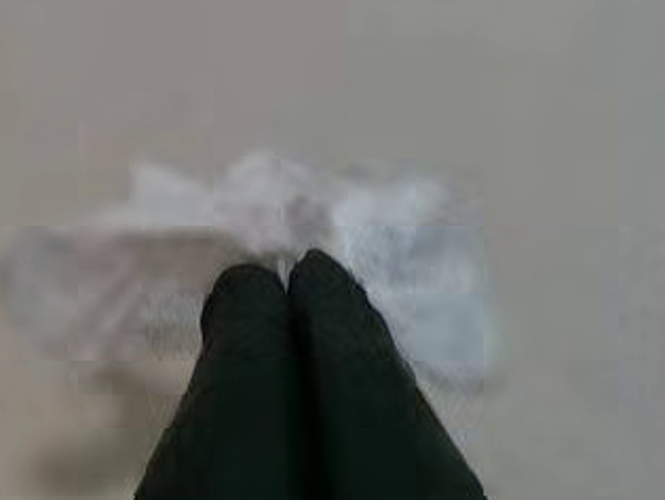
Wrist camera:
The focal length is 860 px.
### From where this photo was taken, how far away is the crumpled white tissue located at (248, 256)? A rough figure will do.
11 cm

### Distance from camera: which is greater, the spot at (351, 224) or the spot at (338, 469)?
the spot at (351, 224)

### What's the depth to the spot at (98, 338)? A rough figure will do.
12 cm

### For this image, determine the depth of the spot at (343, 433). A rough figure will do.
7 cm

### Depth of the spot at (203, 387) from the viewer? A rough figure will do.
7 cm

